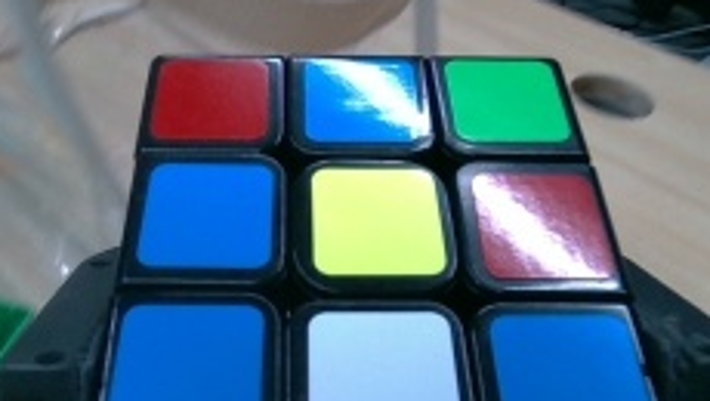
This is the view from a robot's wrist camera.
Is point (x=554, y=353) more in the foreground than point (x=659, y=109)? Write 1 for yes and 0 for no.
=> 1
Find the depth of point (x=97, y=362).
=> 64 mm
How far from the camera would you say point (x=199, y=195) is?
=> 73 mm
